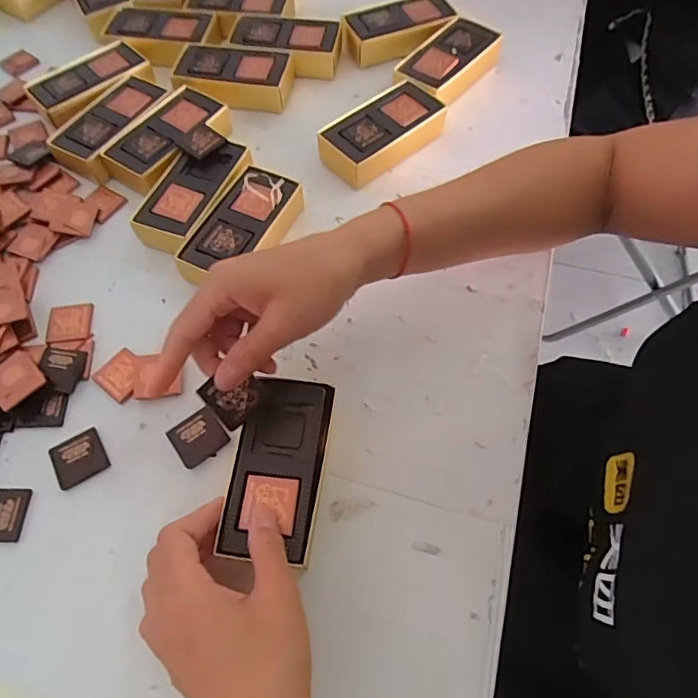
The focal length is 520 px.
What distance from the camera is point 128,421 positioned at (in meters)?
0.381

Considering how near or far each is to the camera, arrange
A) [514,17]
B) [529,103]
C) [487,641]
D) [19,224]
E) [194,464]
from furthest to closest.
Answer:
[514,17]
[529,103]
[19,224]
[194,464]
[487,641]

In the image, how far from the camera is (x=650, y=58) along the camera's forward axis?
765 mm

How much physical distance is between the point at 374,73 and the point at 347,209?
0.195 m

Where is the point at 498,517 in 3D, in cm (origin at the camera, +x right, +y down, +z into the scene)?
(9.7, 11.0, 34.6)

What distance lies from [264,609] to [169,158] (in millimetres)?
380

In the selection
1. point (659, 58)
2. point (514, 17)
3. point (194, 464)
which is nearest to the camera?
point (194, 464)

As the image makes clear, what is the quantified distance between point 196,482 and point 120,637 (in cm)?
9.8

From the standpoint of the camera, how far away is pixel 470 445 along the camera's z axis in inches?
14.51

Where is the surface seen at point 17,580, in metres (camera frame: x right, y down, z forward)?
(-0.211, 0.148, 0.333)

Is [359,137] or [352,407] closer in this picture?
[352,407]

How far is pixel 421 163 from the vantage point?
1.628 feet

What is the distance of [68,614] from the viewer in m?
0.326

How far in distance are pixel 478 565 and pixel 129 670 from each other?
8.60 inches

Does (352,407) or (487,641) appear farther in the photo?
(352,407)

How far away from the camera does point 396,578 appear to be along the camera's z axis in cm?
33.3

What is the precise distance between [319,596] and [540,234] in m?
0.281

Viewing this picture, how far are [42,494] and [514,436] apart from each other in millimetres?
327

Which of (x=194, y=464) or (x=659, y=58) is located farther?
(x=659, y=58)

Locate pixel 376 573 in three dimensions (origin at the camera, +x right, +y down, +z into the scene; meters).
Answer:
(0.017, 0.141, 0.334)

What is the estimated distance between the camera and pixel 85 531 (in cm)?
34.7

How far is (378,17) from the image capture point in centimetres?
55.3

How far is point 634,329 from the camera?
4.126 ft
